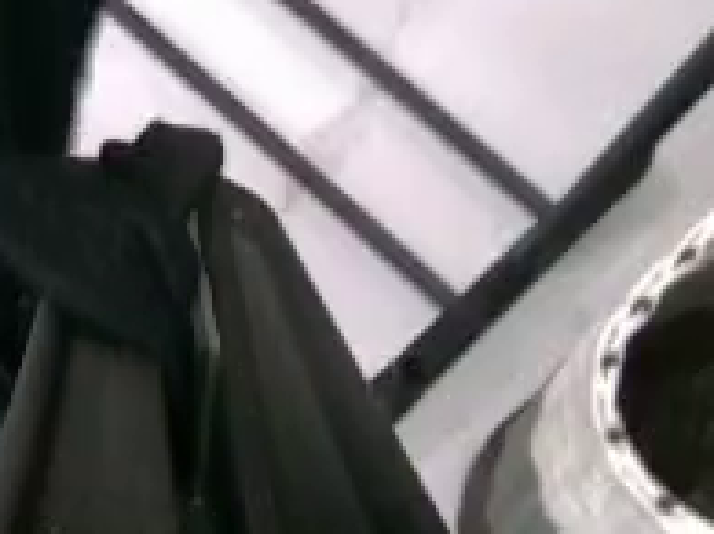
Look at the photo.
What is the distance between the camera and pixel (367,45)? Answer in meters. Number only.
1.183
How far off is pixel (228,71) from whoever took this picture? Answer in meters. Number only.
1.127
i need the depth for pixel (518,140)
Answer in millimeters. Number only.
1180
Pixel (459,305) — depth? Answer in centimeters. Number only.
106.2
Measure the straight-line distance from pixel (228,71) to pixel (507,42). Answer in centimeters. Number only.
28.4
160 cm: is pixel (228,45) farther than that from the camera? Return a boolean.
false
